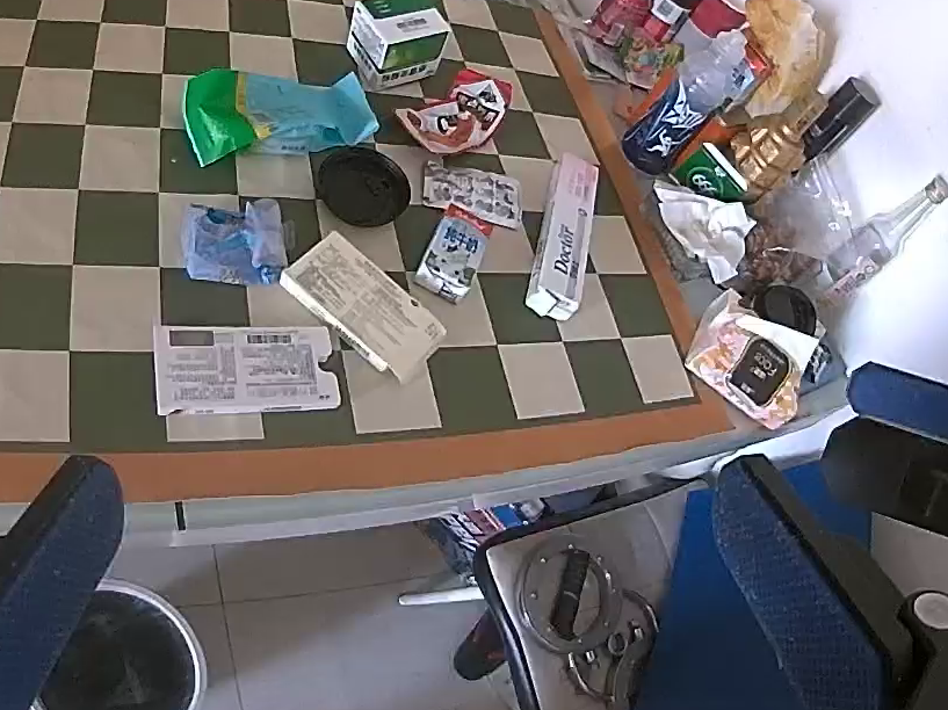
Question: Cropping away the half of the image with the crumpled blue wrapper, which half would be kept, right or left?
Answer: right

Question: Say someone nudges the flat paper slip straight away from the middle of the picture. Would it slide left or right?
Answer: left

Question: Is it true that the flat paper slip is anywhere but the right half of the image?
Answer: yes

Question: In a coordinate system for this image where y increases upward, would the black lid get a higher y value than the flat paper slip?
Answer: yes

